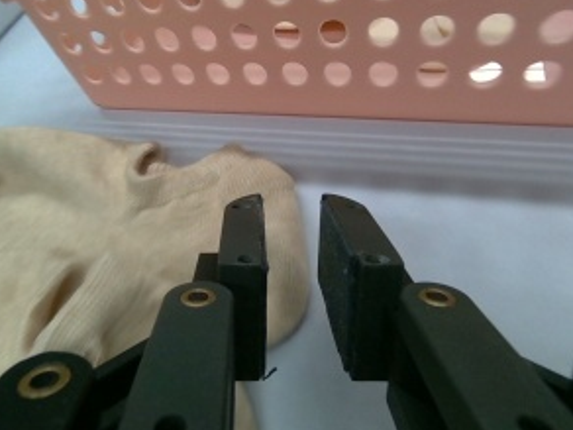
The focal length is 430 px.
1. What's the depth of pixel x=269, y=193 in this frame? Tell me briefly.
Approximately 0.135 metres.
2. Need depth of pixel x=560, y=6 from the camera. Tell me briefly.
Somewhere near 0.110 metres.
3. Estimate the distance between the camera and pixel x=446, y=24. Tell me briefly.
Around 0.124 metres.
4. From the camera, how far is pixel x=146, y=63? Tell me briefly.
0.161 metres from the camera.
5. What is the true 3D distance from pixel x=452, y=99 to pixel x=269, y=193? Tell me briefly.
0.067 metres
6. From pixel x=393, y=146, how far is pixel x=146, y=63? Tell me briefly.
My estimate is 0.098 metres.
7. Pixel x=560, y=6 and pixel x=446, y=24: distance? Tell me briefly.
I'd say 0.027 metres.
8. Report the depth value at pixel x=393, y=146. Tell me briefly.
I'd estimate 0.152 metres.
